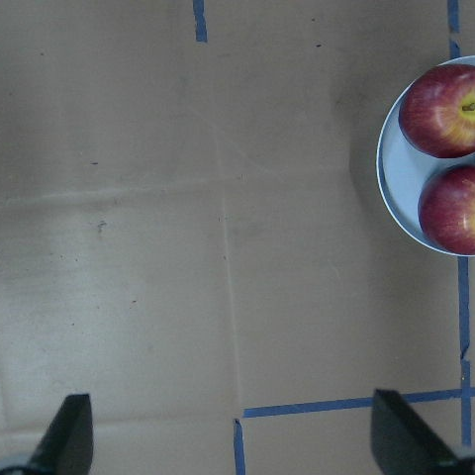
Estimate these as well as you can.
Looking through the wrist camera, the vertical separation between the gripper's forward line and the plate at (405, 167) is 9.6 centimeters up.
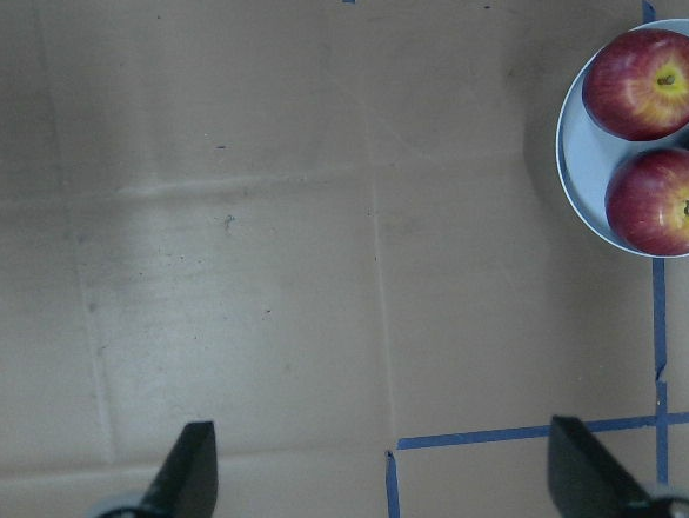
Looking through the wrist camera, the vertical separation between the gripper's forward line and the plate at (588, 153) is 9.5 centimeters up.
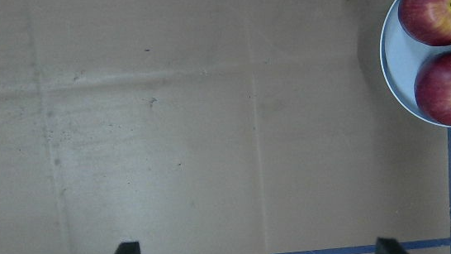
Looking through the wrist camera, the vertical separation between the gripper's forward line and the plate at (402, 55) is 9.4 centimeters up.
